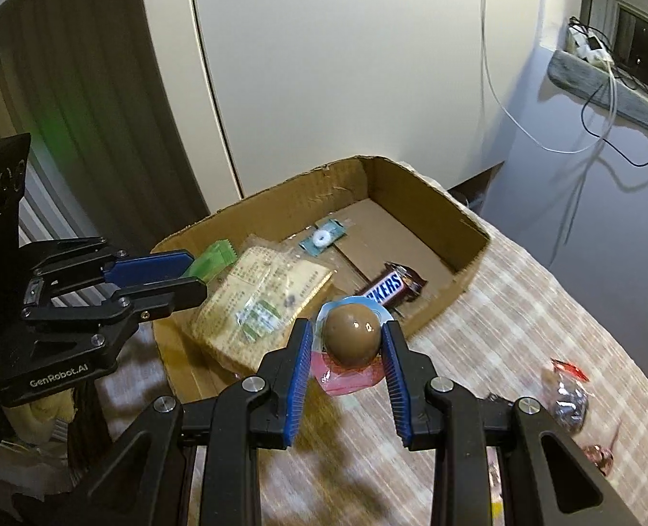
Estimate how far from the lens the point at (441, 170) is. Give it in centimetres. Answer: 49.5
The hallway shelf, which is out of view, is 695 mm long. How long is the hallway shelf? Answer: 695 mm
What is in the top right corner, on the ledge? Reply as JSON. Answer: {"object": "white power adapter or plug with cables"}
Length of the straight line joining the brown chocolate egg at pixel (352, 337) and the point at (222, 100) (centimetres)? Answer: 23.4
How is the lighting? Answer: The scene is lit well enough to see clearly, with soft shadows on the cloth.
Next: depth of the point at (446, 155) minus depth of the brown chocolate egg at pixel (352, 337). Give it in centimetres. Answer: 35.7
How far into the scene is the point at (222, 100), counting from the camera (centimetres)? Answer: 22.9
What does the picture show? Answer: Black gripper jaws with blue pads hold a brown egg-shaped object in front of an open cardboard box of packaged snacks on a checked cloth.
